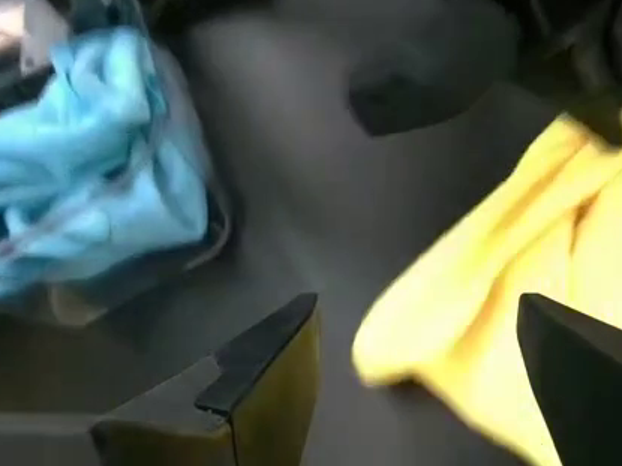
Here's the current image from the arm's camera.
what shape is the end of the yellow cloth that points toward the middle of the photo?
rounded
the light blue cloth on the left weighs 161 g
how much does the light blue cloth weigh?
161 g
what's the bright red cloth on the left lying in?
it's light blue, not red, and it's in a see-through container
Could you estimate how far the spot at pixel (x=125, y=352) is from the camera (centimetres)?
33.7 cm
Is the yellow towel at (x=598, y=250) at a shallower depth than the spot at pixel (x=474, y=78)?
no
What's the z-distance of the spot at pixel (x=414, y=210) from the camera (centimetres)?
31.3 cm
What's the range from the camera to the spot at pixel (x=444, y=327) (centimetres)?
24.0 cm
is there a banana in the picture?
no
